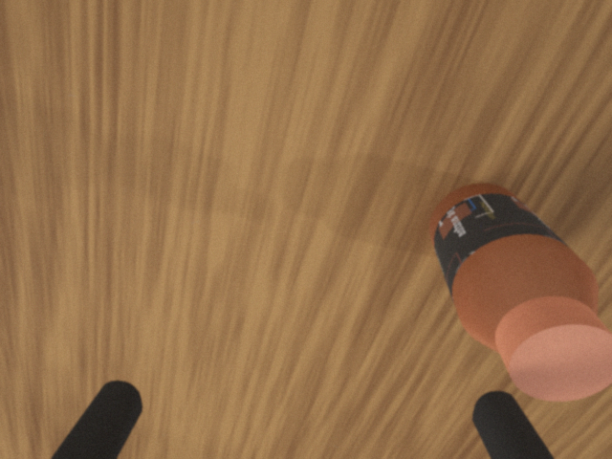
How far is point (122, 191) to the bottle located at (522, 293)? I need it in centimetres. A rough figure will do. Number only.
20

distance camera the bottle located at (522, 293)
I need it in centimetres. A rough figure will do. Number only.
12

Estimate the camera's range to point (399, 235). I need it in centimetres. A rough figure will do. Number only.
20

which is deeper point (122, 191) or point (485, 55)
point (122, 191)

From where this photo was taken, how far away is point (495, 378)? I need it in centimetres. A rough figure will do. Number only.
23

